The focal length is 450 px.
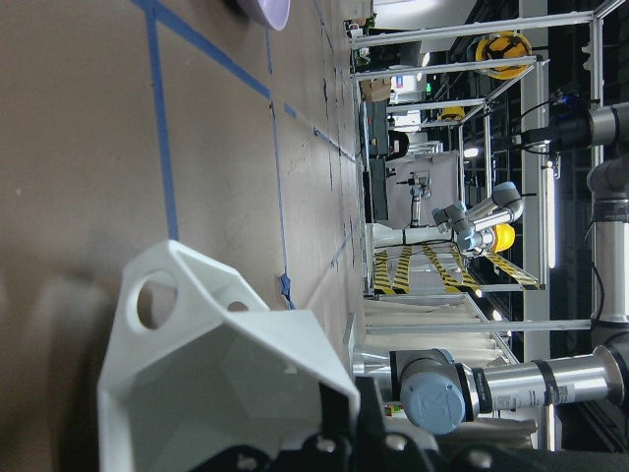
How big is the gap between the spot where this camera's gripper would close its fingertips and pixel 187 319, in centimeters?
6.6

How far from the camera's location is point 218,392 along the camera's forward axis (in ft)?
0.663

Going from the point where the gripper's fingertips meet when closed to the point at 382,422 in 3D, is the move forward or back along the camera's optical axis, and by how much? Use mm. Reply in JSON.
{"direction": "back", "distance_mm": 34}

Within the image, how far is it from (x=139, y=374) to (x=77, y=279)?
40mm

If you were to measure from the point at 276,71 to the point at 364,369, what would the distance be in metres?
0.763

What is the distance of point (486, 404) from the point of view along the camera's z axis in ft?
2.924

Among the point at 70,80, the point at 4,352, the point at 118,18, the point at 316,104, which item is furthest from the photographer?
the point at 316,104

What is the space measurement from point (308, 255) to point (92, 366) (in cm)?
45.3

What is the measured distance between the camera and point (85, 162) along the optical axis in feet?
0.519

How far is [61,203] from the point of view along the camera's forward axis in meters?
0.145

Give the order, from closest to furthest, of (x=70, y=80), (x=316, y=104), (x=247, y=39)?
(x=70, y=80), (x=247, y=39), (x=316, y=104)

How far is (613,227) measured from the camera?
973mm

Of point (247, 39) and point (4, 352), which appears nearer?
point (4, 352)

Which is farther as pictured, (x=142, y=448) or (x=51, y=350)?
(x=142, y=448)

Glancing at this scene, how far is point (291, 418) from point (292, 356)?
0.053m

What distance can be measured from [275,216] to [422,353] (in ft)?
2.433

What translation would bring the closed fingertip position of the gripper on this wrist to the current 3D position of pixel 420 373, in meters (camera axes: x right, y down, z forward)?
(0.197, 0.225, 0.776)

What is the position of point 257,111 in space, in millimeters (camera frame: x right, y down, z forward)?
(-52, -106, 389)

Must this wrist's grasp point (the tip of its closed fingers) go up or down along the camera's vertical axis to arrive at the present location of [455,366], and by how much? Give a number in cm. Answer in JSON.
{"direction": "down", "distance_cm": 21.2}

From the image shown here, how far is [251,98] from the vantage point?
1.214ft

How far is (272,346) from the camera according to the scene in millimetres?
157

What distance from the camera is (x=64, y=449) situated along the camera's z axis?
0.461 feet

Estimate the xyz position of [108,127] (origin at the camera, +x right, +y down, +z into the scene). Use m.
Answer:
(-0.080, -0.041, 0.173)

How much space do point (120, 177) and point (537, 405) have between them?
0.947 m

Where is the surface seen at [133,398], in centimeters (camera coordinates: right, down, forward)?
(-6.8, 6.0, 16.6)

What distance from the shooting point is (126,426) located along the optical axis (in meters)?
0.161

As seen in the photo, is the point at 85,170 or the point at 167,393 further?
the point at 167,393
